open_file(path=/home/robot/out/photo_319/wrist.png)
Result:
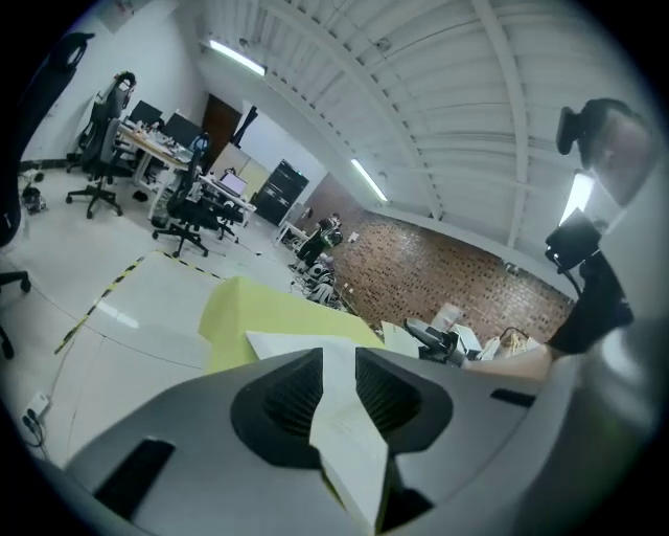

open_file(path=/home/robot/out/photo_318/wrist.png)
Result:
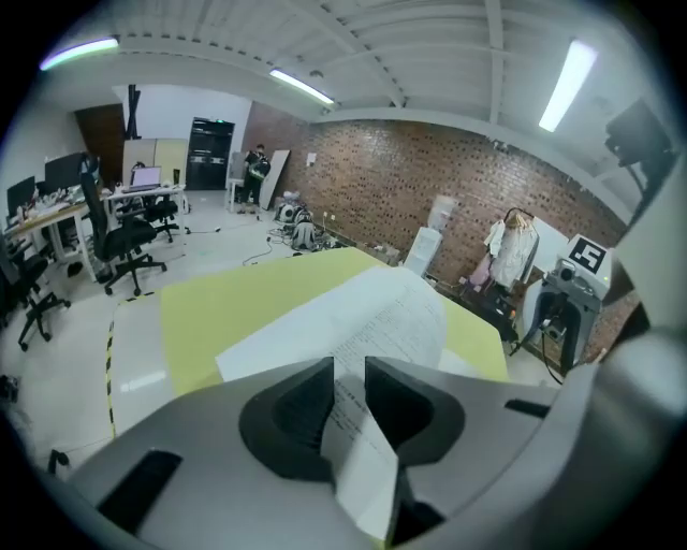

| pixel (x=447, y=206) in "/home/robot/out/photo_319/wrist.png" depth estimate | 2.65 meters |
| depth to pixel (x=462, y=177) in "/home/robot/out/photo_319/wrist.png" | 1.81 meters |
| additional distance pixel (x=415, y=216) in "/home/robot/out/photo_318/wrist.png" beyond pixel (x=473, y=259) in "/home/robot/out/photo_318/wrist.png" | 0.40 meters |
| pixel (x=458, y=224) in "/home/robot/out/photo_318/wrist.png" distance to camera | 2.05 meters |
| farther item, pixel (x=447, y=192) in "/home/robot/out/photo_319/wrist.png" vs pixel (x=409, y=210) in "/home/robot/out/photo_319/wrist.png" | pixel (x=409, y=210) in "/home/robot/out/photo_319/wrist.png" |
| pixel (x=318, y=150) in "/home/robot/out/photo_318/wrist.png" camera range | 3.25 meters |
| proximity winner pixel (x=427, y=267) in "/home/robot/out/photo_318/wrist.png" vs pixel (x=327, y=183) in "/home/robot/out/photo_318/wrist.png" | pixel (x=427, y=267) in "/home/robot/out/photo_318/wrist.png" |
